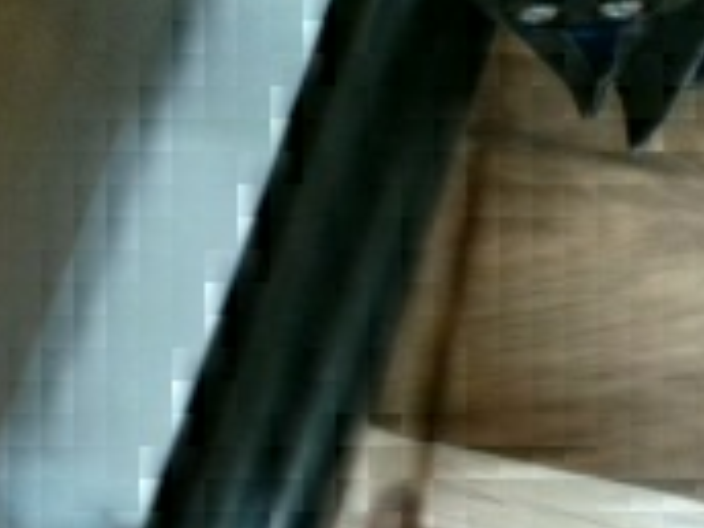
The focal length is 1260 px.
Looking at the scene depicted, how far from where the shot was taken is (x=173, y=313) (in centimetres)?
22.3

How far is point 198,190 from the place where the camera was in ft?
0.750

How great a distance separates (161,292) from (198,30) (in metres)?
0.050

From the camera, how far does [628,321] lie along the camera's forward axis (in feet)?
0.709

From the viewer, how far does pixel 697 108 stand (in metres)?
0.227

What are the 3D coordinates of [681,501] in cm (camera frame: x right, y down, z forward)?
(5.5, 4.0, 20.8)

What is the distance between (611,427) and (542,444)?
0.012m

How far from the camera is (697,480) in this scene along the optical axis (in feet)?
0.684

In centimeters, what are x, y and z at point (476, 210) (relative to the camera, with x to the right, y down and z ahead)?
(2.2, -0.9, 22.2)

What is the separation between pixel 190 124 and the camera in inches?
9.13

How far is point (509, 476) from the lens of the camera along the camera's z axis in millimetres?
209

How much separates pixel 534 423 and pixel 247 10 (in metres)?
0.093

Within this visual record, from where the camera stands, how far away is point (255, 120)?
0.760 ft

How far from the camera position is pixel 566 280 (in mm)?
218

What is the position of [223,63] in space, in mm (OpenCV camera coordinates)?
(-24, -37, 234)
